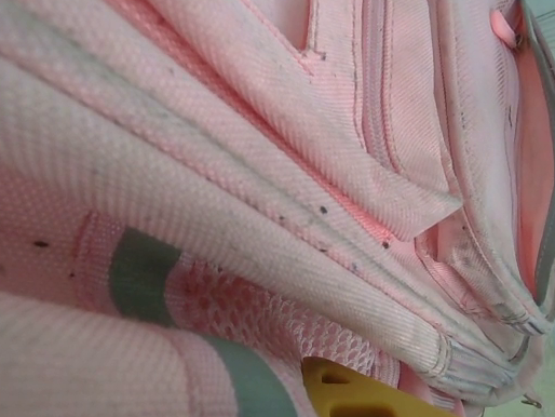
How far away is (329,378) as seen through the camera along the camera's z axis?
8.0 centimetres

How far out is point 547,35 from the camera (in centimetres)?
58.2

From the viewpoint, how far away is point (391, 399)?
70mm

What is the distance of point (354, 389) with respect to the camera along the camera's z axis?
74mm

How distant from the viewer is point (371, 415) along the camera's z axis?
7.0 cm

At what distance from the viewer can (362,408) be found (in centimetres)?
7.0

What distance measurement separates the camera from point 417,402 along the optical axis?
0.069m

